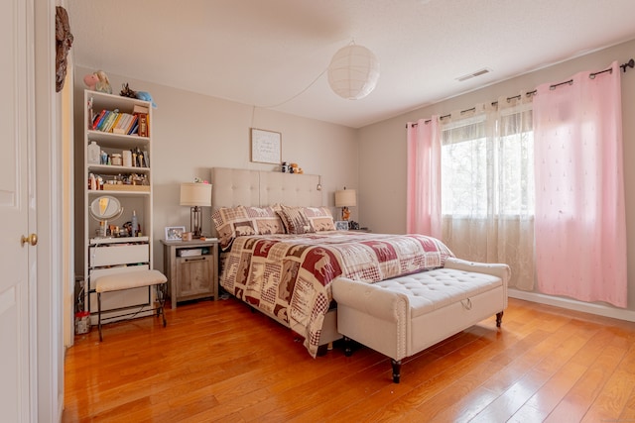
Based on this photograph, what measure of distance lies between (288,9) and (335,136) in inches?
114

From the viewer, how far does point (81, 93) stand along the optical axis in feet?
9.59

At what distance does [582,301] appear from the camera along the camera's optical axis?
9.22 feet

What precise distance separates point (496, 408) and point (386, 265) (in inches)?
42.9

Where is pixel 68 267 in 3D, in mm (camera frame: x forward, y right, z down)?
(2148, -1791, 407)

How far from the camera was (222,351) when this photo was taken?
209 cm

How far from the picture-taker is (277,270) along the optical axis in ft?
8.11

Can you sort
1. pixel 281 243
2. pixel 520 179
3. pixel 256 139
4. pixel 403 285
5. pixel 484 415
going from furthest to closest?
1. pixel 256 139
2. pixel 520 179
3. pixel 281 243
4. pixel 403 285
5. pixel 484 415

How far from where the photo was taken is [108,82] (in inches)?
112

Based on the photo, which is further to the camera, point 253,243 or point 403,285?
point 253,243

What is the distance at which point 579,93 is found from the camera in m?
2.79

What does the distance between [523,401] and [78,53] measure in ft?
13.9

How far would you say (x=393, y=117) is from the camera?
4672 millimetres

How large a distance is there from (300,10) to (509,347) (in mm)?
2863

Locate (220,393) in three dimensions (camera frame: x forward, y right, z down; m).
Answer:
(1.60, -0.52, 0.98)

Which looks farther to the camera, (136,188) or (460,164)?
(460,164)

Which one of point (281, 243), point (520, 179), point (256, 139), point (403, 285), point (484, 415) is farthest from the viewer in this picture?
point (256, 139)

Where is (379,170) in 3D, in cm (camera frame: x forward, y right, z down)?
(492, 102, -67)

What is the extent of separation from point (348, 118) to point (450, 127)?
1.57 meters

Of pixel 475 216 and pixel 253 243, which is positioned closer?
pixel 253 243

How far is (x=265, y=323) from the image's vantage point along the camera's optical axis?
2621 millimetres

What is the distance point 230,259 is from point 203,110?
6.20 ft

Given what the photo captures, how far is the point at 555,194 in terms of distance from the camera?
9.61ft
